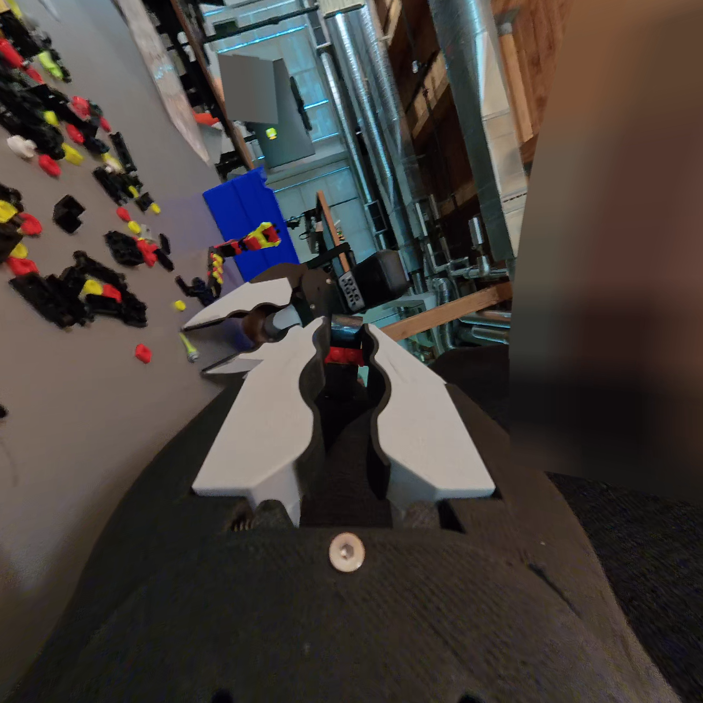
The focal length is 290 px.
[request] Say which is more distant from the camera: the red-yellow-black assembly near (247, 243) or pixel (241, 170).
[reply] pixel (241, 170)
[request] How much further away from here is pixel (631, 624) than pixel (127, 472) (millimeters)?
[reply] 22mm
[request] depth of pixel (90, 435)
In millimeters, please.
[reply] 114mm
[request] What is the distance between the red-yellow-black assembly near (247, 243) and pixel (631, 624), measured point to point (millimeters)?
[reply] 439mm
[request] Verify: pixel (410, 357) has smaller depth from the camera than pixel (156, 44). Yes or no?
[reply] yes
